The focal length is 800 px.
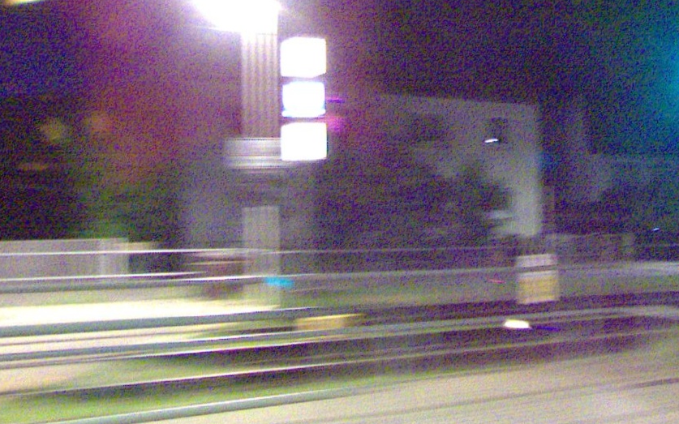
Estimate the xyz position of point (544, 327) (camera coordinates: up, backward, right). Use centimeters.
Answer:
(-134, -940, 248)

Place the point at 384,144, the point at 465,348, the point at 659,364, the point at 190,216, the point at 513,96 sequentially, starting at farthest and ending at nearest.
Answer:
the point at 513,96 > the point at 190,216 > the point at 384,144 > the point at 465,348 > the point at 659,364

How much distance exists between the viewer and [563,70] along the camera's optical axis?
210ft

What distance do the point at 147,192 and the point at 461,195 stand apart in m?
8.77

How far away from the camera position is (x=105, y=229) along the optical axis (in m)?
21.0

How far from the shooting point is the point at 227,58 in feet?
94.6

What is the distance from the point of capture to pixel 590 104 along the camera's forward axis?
41022 millimetres

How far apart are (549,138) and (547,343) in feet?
119

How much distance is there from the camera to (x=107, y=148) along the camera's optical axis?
826 inches

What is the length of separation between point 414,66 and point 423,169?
8.52 m

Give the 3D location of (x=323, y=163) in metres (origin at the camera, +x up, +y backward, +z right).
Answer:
(1.54, -26.54, -0.48)

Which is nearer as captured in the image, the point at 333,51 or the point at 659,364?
the point at 659,364

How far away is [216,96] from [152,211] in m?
7.83

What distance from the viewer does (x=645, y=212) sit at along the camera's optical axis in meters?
37.5

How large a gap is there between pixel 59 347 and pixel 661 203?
35.4 meters

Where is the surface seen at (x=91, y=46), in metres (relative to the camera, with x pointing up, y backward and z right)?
(4.76, -24.88, -7.31)

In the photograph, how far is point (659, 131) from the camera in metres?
42.6

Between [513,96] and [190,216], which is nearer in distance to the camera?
[190,216]

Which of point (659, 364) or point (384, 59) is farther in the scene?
point (384, 59)

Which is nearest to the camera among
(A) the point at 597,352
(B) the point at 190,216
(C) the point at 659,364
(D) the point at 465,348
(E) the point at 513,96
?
(C) the point at 659,364

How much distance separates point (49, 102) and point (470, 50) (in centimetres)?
4358

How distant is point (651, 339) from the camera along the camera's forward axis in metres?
8.39

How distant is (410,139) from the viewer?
32116 millimetres
